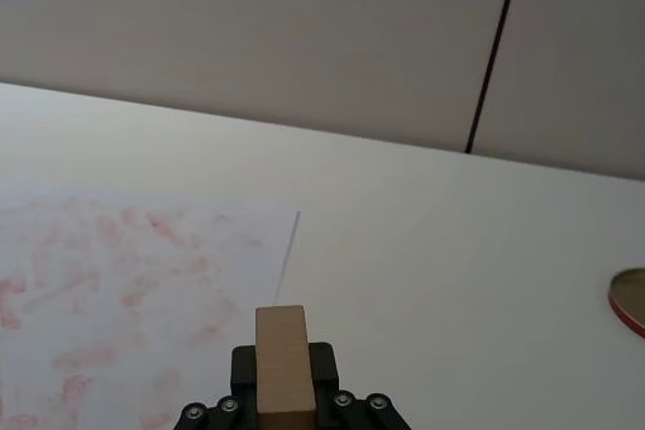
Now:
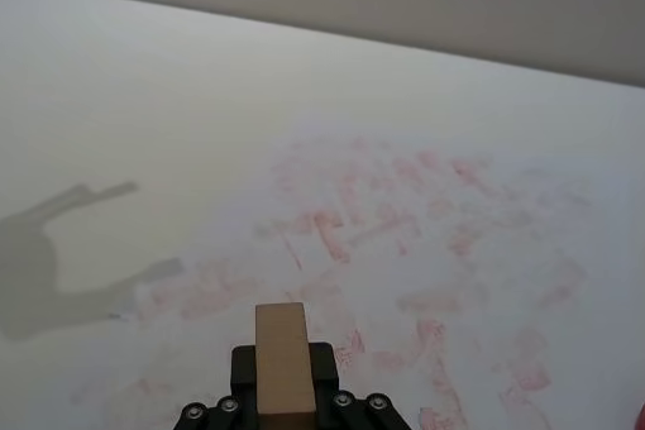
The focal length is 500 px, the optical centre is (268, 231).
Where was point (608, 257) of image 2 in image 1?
[261, 291]
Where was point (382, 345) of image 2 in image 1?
[23, 409]
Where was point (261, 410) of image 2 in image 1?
on the gripper
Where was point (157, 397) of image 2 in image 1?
out of view
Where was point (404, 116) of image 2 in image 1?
[122, 174]
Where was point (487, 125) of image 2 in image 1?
[196, 177]
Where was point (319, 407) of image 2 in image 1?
on the gripper
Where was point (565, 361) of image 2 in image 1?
[193, 395]
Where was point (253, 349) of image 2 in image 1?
on the gripper
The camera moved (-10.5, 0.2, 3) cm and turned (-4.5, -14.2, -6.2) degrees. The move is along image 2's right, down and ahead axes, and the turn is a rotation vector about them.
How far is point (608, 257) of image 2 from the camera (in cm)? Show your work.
Match in image 1: (261, 291)
Lens distortion: small
Without the rotation = (261, 291) rotated by (4.5, 14.2, 6.2) degrees = (382, 258)
Shift in x = 382 - 608 = -226 px
Pixels from centre = 382 - 268 = 114 px
Depth = (focal length * move right - pixels from centre * move ahead) / shift = (500 * (-10.5) - 114 * 3) / (-226) = (-5250 - 342) / (-226) = -5592 / (-226) = 24.7 cm
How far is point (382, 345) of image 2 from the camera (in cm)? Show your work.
Match in image 1: (23, 409)
Lens distortion: small
Without the rotation = (23, 409) rotated by (4.5, 14.2, 6.2) degrees = (152, 335)
Shift in x = 152 - 382 = -230 px
Pixels from centre = 152 - 268 = -116 px
Depth = (focal length * move right - pixels from centre * move ahead) / shift = (500 * (-10.5) - (-116) * 3) / (-230) = (-5250 - (-348)) / (-230) = -4902 / (-230) = 21.3 cm
